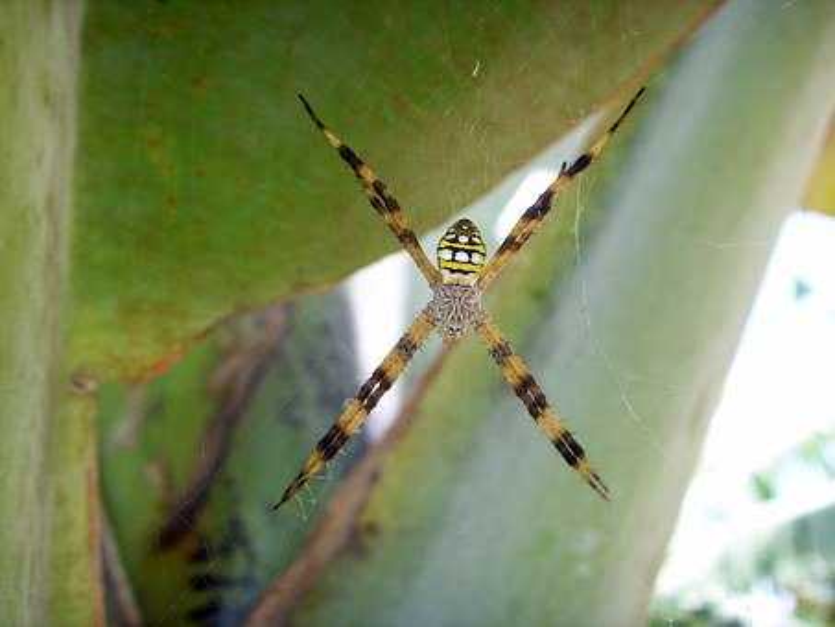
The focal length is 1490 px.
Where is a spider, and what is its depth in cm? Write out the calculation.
Pixel: (454, 308)
Endpoints: (277, 508), (642, 87)
Size in pixels = √((642 - 277)² + (508 - 87)²) = 557 px
Real size ≈ 5.8 cm
Depth = focal length × real size / size in pixels = 1490 × 5.8 / 557 = 15.5 cm
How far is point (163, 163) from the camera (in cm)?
11.4
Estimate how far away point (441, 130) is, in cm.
11.9
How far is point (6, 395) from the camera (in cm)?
10.1
